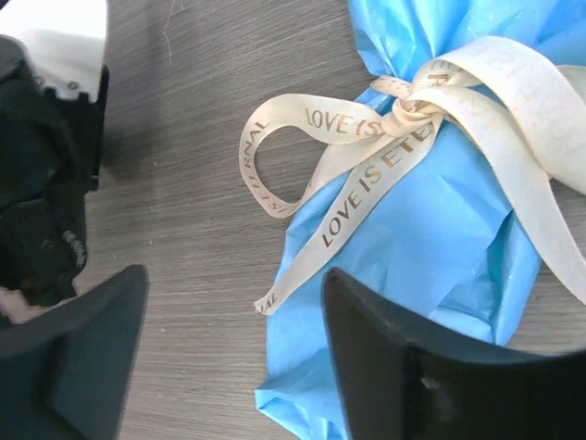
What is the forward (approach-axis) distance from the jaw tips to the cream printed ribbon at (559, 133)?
4.2 cm.
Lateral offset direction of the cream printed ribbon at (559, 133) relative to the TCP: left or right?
Right.
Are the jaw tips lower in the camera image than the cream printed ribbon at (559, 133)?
Yes.
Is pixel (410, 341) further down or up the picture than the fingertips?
Down.
